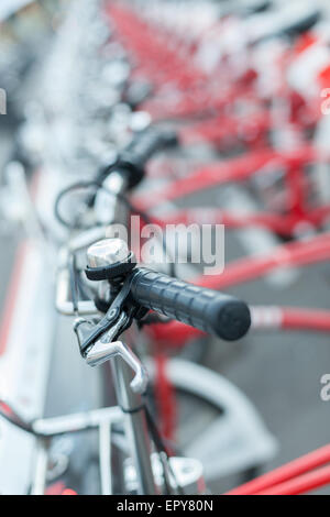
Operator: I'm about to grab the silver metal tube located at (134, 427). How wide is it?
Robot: around 0.9 in
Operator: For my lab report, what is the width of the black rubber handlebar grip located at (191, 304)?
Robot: around 1.2 in
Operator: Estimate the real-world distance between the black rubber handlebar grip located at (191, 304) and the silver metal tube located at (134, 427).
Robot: around 10.6 in
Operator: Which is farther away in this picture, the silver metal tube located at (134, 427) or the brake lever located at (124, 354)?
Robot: the silver metal tube
